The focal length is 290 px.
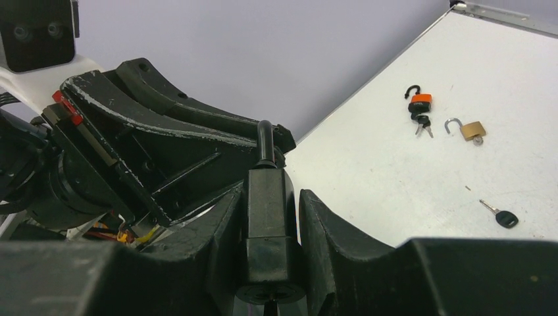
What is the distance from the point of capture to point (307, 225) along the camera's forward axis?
0.115m

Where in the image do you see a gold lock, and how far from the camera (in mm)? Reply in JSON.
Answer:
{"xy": [471, 129], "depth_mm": 572}

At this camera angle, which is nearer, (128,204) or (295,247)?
(295,247)

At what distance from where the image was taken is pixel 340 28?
0.726 metres

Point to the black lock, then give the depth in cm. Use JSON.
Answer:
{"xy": [266, 230], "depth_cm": 11.2}

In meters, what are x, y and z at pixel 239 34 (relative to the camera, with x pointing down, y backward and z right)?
(-0.275, -0.638, -0.083)

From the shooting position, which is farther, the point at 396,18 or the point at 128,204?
the point at 396,18

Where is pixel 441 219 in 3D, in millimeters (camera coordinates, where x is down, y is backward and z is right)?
(116, -531, 309)

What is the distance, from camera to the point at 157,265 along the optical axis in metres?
0.044

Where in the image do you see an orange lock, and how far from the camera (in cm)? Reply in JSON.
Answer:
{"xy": [420, 103], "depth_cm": 65.3}

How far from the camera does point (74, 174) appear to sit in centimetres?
18.3

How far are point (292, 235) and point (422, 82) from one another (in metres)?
0.724

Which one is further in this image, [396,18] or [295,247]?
[396,18]

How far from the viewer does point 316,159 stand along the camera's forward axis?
773mm

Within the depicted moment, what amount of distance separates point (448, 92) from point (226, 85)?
52.1 cm

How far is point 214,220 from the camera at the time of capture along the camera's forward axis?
0.317ft

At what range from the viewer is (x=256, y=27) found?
642 mm

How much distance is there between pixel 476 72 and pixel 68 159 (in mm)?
769

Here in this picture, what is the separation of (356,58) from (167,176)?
2.449ft

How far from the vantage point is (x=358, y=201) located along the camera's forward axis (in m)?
0.645
